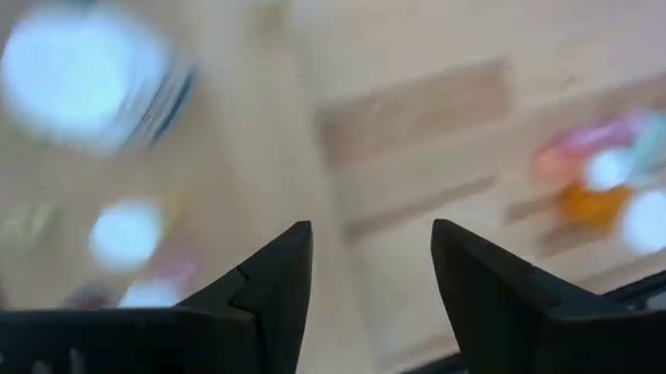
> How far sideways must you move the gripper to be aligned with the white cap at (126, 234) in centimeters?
10.0 cm left to line up with the white cap at (126, 234).
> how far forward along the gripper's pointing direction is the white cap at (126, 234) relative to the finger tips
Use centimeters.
That'd be 3.9 cm.
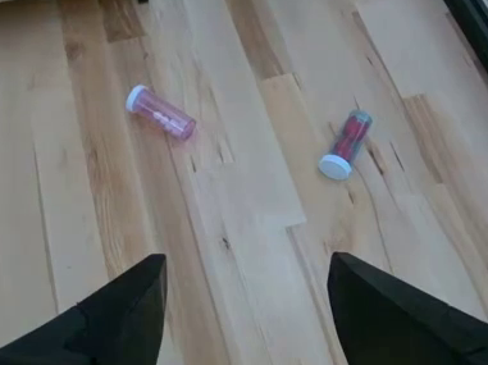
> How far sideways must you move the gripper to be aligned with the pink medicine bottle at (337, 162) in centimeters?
9.6 cm right to line up with the pink medicine bottle at (337, 162).
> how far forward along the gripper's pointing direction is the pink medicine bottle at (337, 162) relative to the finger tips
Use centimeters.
That'd be 24.5 cm.
